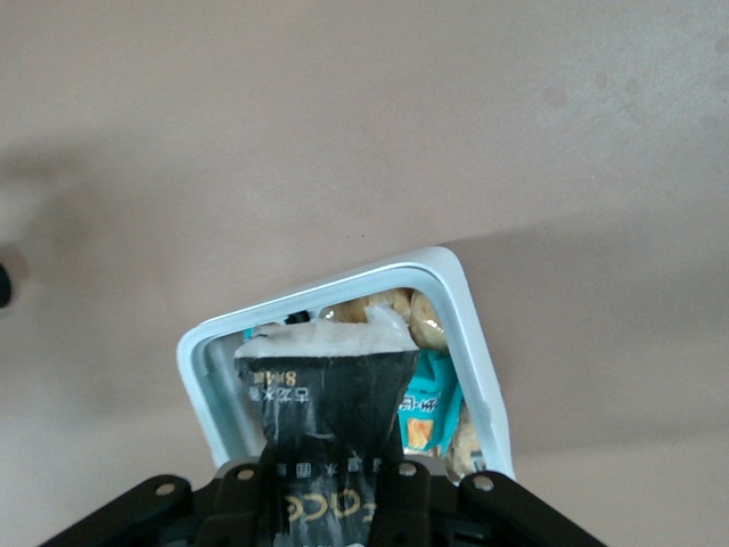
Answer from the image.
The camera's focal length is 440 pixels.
how far the black printed packet near column 325, row 416 from the surface at column 91, row 221
Answer in mm. Answer in JSON. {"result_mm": 371}
depth check: the black printed packet near column 325, row 416 vs the surface at column 259, row 50, which is farther
Answer in JSON. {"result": "surface at column 259, row 50"}
Say the depth of the surface at column 89, row 150. Answer in mm. Answer in JSON. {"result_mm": 377}
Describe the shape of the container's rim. The rim is a rectangle with rounded corners.
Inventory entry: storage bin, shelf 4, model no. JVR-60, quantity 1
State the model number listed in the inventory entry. JVR-60
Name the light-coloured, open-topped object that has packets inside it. A plastic bin
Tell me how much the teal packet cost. The photo can't show what the teal packet cost.
I'd like the distance from the camera to the surface at column 32, row 83. Answer in mm. Answer in JSON. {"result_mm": 381}
